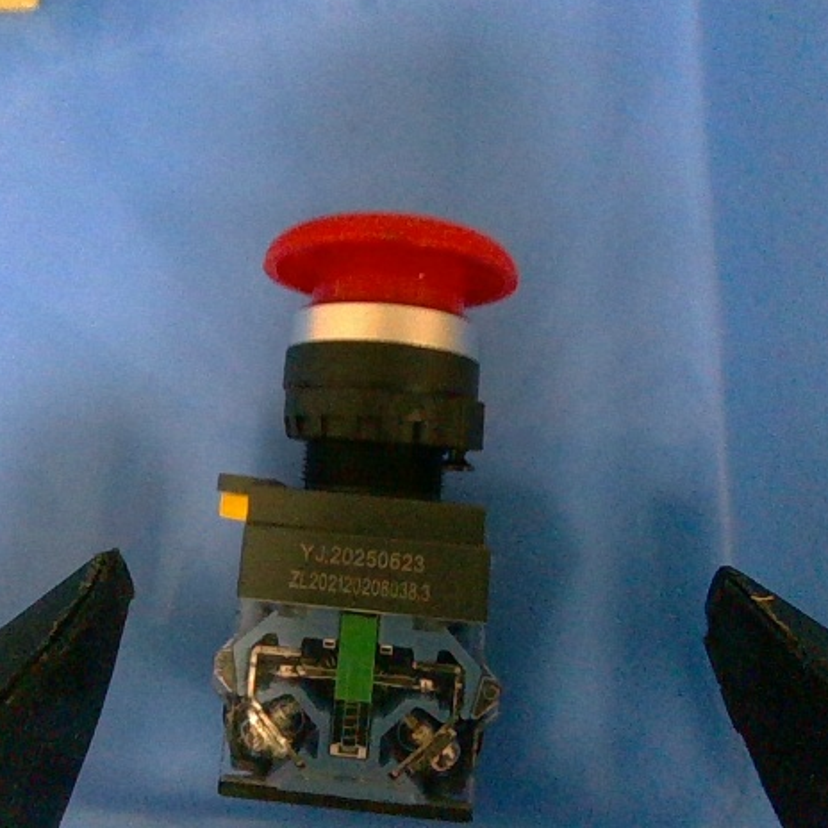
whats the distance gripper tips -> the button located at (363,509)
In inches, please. The button located at (363,509) is 0.6 in away.
